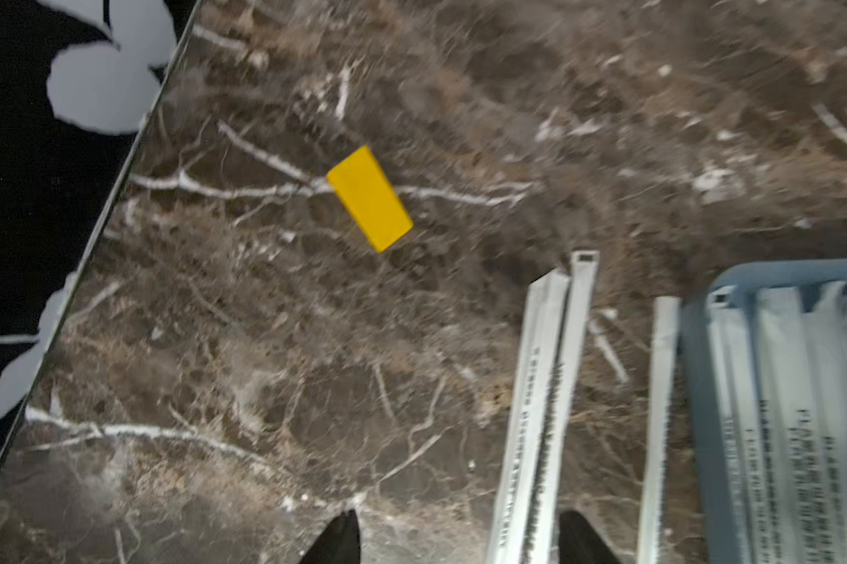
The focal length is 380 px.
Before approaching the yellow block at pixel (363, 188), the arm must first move 5.3 centimetres left and 4.5 centimetres up.
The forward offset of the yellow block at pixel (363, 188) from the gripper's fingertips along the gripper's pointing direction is 18.1 centimetres.
